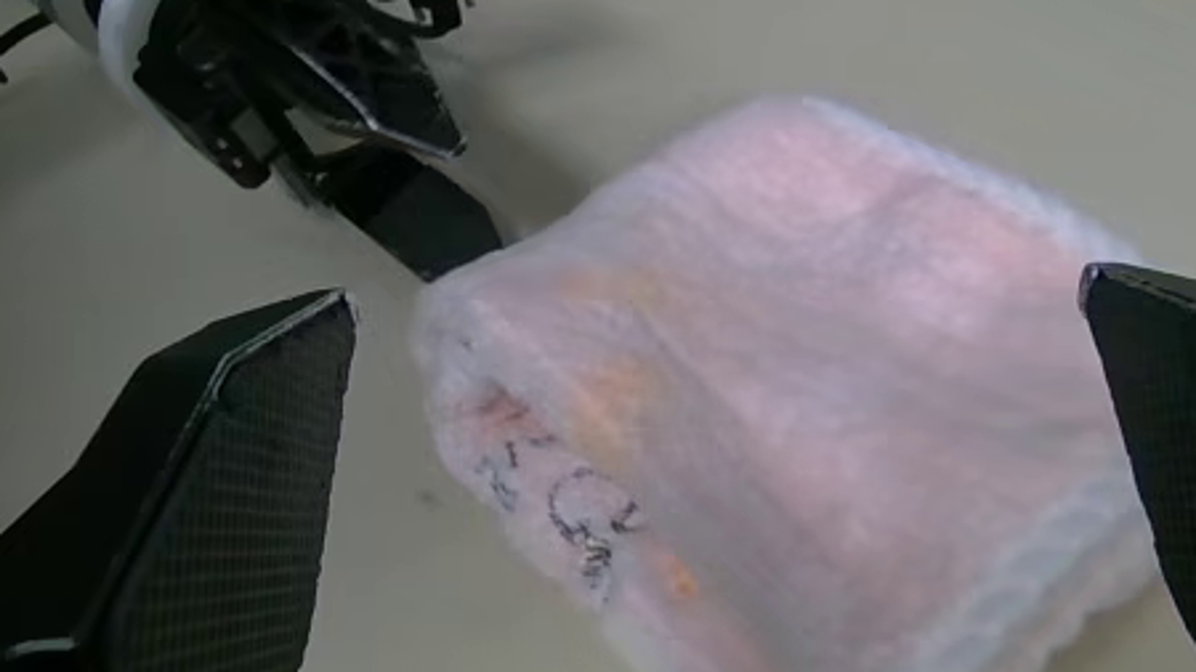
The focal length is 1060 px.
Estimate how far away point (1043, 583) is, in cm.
17.5
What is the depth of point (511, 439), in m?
0.24
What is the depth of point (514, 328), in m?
0.23
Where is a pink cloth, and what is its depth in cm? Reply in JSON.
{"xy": [777, 402], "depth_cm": 21.5}
